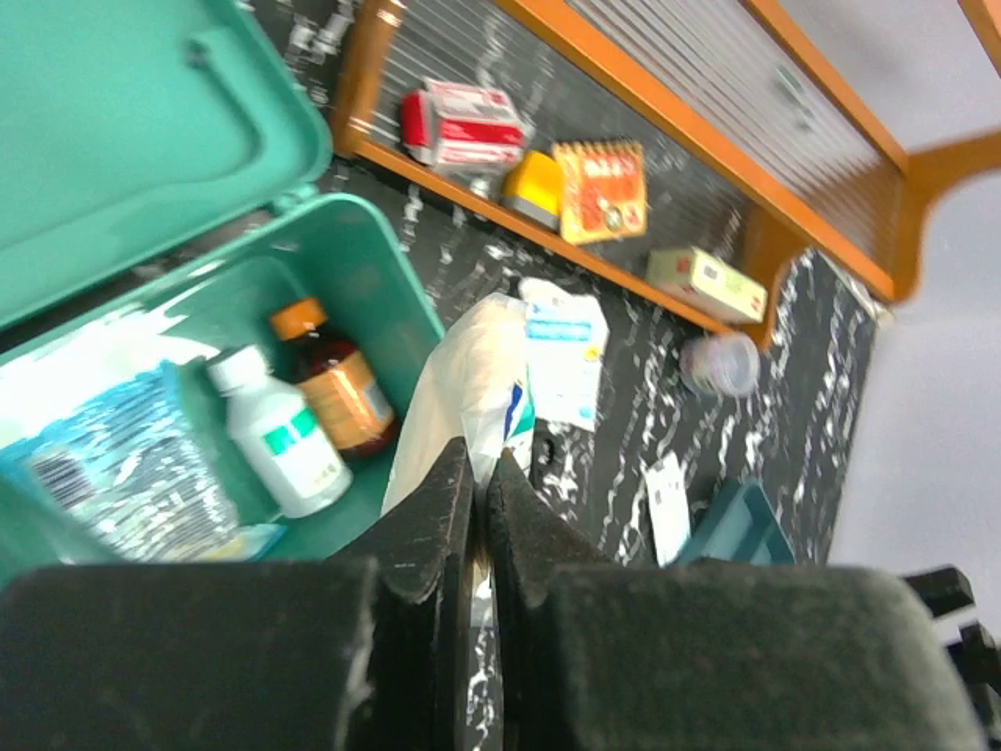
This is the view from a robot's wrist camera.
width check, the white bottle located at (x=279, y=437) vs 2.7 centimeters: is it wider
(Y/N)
Y
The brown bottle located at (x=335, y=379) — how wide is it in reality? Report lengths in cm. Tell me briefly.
Roughly 4.0 centimeters.
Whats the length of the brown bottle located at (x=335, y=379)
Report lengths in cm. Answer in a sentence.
I make the brown bottle located at (x=335, y=379) about 9.8 centimeters.
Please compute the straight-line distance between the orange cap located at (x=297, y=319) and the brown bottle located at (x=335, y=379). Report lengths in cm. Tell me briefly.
Estimated: 4.0 centimeters.
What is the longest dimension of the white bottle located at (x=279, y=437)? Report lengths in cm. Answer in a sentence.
I'd guess 9.9 centimeters.
